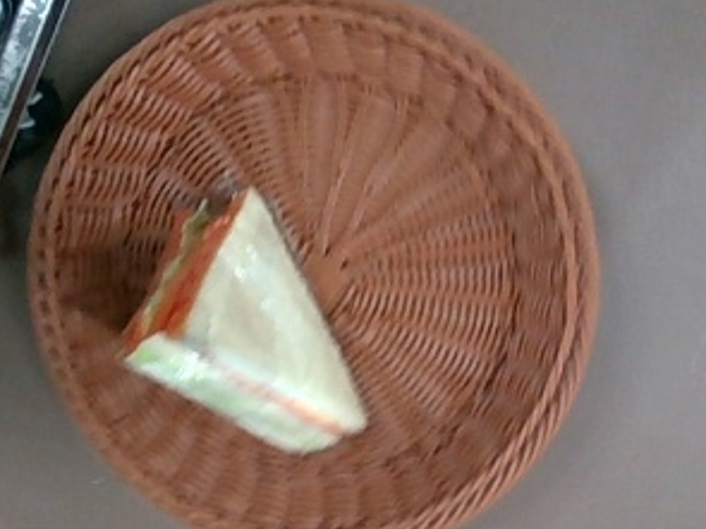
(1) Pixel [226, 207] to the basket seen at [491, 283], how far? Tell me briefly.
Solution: From pixel [226, 207] to the basket seen at [491, 283] it is 5.8 in.
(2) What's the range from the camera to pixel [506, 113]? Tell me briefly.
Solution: In camera coordinates, pixel [506, 113] has a depth of 17.7 in.
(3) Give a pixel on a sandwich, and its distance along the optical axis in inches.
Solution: [240, 331], 16.9 in
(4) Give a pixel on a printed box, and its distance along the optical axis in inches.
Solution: I'd need a view that shows the printed box, and this one doesn't.
